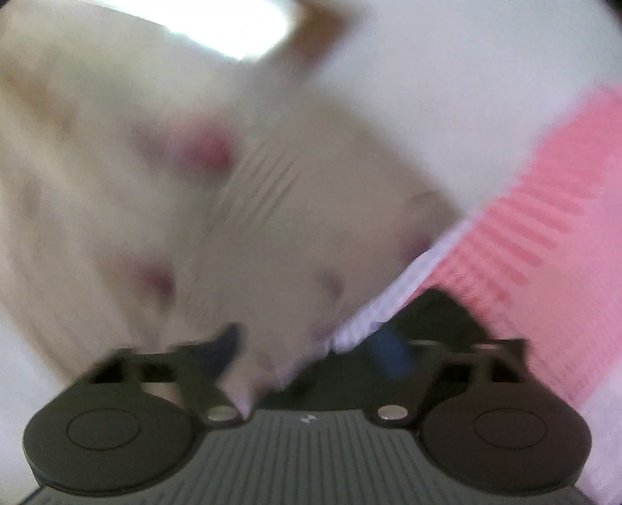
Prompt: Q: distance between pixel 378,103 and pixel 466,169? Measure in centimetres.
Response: 15.6 cm.

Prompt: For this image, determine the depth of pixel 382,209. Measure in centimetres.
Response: 39.2 cm.

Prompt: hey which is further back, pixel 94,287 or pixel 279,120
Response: Pixel 94,287.

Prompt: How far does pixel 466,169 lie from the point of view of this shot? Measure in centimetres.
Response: 35.6 cm.

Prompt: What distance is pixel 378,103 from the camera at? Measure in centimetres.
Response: 33.7 cm.

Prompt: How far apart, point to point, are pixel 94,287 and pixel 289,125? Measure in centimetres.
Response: 62.4 cm.

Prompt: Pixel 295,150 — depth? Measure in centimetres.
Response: 36.2 cm.

